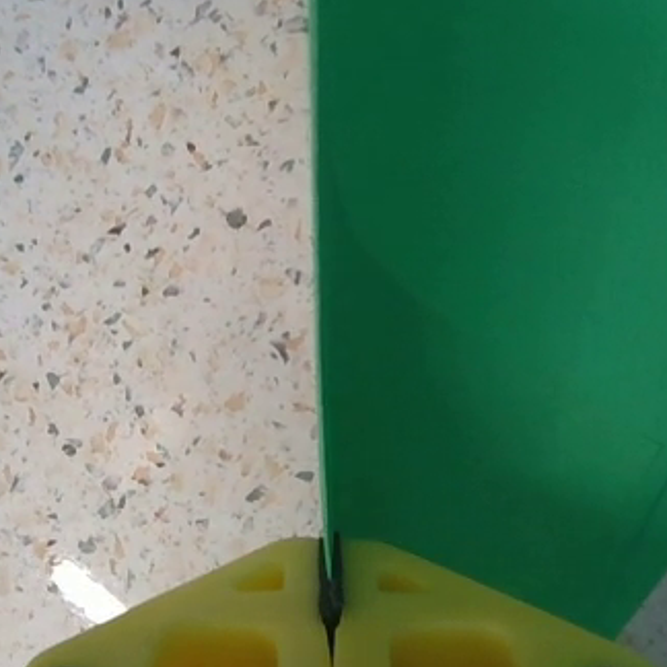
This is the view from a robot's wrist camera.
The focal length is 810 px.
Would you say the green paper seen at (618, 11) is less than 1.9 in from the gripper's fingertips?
No

